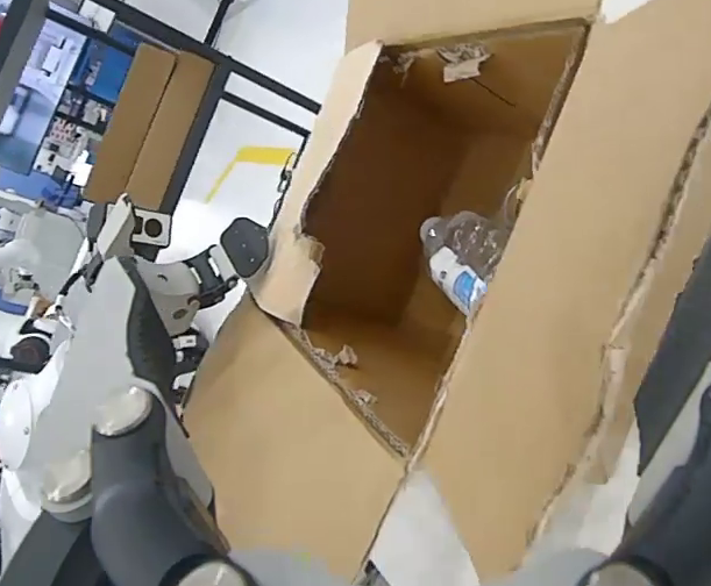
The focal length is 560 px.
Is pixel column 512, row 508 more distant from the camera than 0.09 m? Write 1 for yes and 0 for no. 1
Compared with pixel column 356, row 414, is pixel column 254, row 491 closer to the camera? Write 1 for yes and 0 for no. 0
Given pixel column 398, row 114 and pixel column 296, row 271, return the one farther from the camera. pixel column 398, row 114
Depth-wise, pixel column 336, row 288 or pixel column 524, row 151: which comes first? pixel column 524, row 151
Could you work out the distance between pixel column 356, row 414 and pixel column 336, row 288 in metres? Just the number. 0.25
